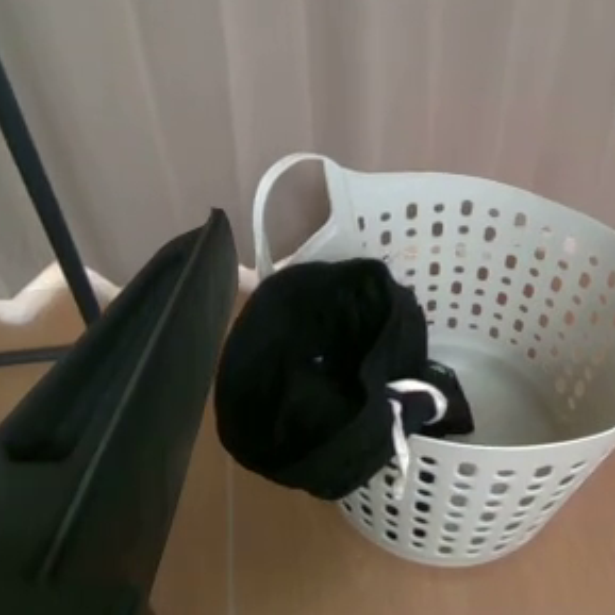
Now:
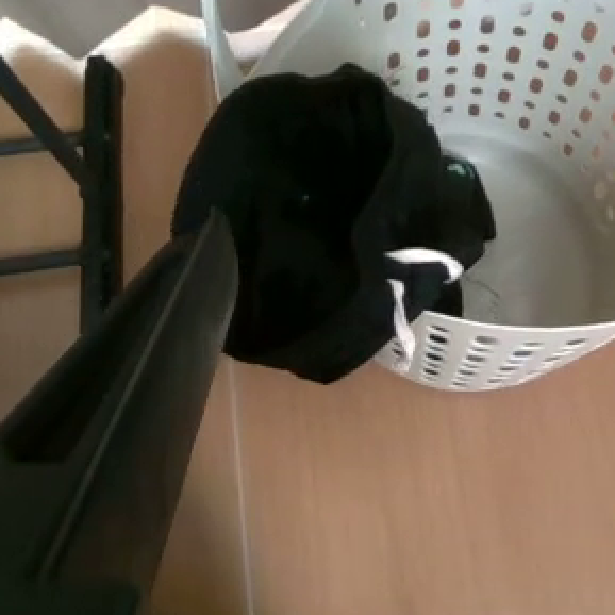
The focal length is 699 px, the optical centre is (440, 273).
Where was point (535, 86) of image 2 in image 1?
[501, 299]
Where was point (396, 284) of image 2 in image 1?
[395, 403]
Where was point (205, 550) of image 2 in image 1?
out of view
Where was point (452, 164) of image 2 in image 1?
[434, 365]
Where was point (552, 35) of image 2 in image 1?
[512, 256]
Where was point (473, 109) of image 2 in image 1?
[451, 322]
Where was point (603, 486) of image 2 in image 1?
out of view
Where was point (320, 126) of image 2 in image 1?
[335, 301]
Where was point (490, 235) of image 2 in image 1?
[469, 425]
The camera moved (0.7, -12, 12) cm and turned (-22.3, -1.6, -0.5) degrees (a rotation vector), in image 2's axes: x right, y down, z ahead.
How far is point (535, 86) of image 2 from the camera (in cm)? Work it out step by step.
Same point in image 1: (501, 299)
Lens distortion: small
With the camera's turn undone = (501, 299) rotated by (22.3, 1.6, 0.5) degrees = (527, 17)
Disparity in y = 17 - 86 = -69 px
Pixels from centre = 17 - 273 = -256 px
Depth = (focal length · move down - pixels from centre · move ahead) / disparity = (699 · (-12) - (-256) · 12) / (-69) = (-8388 - (-3072)) / (-69) = -5316 / (-69) = 77.0 cm
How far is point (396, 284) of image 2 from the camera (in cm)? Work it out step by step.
Same point in image 1: (395, 403)
Lens distortion: small
With the camera's turn undone = (395, 403) rotated by (22.3, 1.6, 0.5) degrees = (415, 127)
Disparity in y = 127 - 284 = -157 px
Pixels from centre = 127 - 273 = -146 px
Depth = (focal length · move down - pixels from centre · move ahead) / disparity = (699 · (-12) - (-146) · 12) / (-157) = (-8388 - (-1752)) / (-157) = -6636 / (-157) = 42.3 cm
